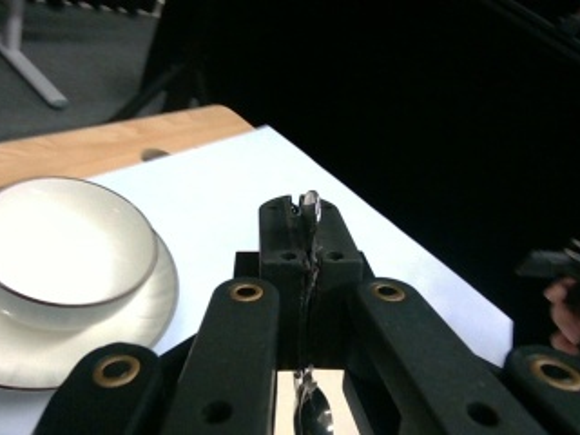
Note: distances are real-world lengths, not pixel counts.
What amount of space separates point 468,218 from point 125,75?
63.80 inches

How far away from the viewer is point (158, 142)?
0.535 meters

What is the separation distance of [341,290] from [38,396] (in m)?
0.250

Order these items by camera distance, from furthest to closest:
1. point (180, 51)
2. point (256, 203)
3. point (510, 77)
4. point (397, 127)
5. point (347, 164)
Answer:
point (180, 51)
point (347, 164)
point (397, 127)
point (510, 77)
point (256, 203)

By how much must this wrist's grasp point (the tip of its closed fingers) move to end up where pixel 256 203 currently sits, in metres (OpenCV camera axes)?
(-0.045, -0.025, 0.399)

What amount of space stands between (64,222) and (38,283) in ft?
0.184

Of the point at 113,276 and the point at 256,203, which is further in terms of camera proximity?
the point at 256,203

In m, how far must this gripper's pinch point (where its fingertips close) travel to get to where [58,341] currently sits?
0.229

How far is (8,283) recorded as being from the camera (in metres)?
0.222

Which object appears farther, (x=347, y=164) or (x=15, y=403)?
(x=347, y=164)

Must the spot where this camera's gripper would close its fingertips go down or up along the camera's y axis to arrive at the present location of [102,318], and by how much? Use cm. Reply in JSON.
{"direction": "down", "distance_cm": 5.8}

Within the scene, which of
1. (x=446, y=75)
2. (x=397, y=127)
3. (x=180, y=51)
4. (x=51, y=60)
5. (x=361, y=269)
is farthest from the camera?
(x=51, y=60)

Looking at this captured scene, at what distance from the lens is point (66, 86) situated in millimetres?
1542

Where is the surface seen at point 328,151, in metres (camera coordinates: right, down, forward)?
(0.126, -0.219, 1.320)

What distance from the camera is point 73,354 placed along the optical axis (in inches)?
10.16

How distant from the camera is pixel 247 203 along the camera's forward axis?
1.647 feet

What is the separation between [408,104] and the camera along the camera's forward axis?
1.148 m

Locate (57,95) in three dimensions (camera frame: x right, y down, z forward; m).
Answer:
(-0.873, -0.460, 1.401)

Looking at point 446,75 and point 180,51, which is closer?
point 446,75

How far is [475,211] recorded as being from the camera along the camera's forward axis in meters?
1.074

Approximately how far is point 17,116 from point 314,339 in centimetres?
157.0

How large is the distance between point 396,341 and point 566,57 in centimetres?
112.0

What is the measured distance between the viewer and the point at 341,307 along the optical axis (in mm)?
83

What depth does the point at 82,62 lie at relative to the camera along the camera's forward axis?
172.8 cm

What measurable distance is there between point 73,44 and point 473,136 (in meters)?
1.796

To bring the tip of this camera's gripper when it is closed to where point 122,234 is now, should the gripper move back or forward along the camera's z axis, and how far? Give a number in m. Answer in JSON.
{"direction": "forward", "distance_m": 0.182}

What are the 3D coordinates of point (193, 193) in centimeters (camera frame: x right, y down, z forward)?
(-11.7, -2.9, 46.4)
